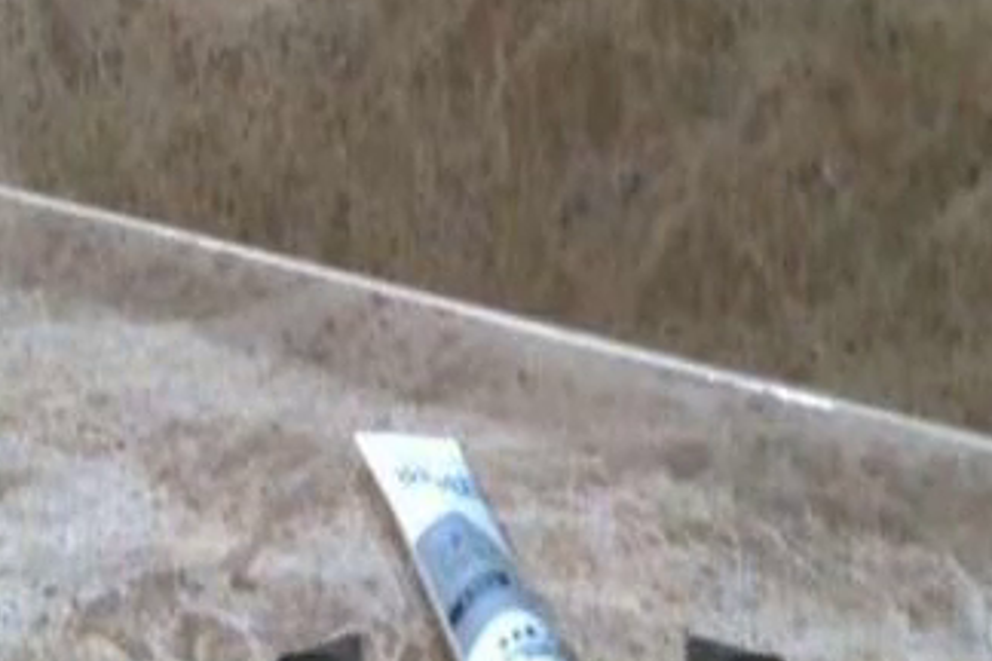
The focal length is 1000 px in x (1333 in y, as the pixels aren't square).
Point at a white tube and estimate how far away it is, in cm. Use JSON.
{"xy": [460, 555], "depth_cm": 25.0}
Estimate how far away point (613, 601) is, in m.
0.264
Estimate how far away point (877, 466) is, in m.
0.299
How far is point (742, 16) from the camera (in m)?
0.289
